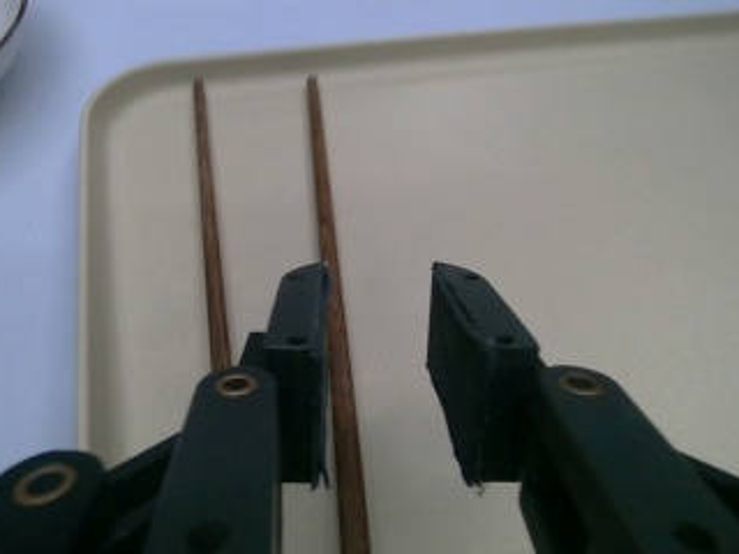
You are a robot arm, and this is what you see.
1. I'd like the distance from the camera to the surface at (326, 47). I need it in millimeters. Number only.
219
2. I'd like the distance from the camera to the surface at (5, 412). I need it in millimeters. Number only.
125
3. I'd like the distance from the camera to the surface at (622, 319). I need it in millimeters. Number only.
170
